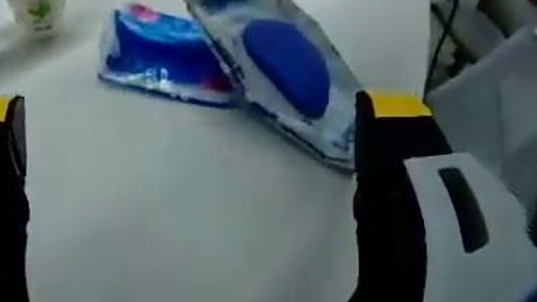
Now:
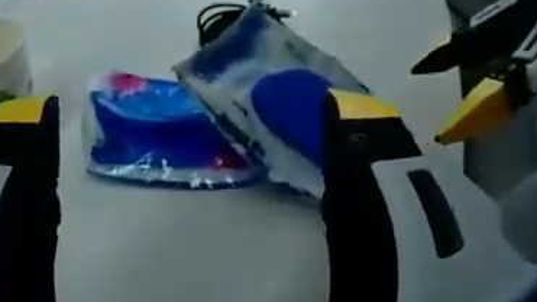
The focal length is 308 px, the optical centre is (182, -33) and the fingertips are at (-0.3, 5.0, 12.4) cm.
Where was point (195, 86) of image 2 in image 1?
[199, 14]
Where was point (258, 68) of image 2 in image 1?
[251, 13]
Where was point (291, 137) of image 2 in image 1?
[269, 71]
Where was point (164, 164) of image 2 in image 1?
[164, 75]
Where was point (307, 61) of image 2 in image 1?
[292, 18]
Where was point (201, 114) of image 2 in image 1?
[201, 40]
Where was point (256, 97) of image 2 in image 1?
[247, 34]
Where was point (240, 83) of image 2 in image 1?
[235, 20]
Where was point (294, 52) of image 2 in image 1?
[282, 8]
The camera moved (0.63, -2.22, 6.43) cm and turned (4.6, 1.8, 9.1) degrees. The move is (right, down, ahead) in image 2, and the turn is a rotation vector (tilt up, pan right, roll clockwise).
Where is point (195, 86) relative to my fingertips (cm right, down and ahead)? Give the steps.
Same point in image 1: (199, 14)
Lens distortion: too large to triangulate
Estimated depth ≈ 20.3 cm
Right of the camera ≈ 0.9 cm
Down from the camera ≈ 8.2 cm
From the fingertips = (right, down, depth) - fingertips = (0.9, 8.2, 20.3) - (-0.3, 5.0, 12.4) = (1.2, 3.2, 7.9) cm
Would closing now pinch that exact spot? no
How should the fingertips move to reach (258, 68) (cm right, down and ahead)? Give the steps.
Same point in image 1: (251, 13)
Lens distortion: too large to triangulate
Estimated depth ≈ 22.9 cm
Right of the camera ≈ 6.0 cm
Down from the camera ≈ 8.0 cm
From the fingertips = (right, down, depth) - fingertips = (6.0, 8.0, 22.9) - (-0.3, 5.0, 12.4) = (6.3, 3.0, 10.5) cm
Would closing now pinch that exact spot? no
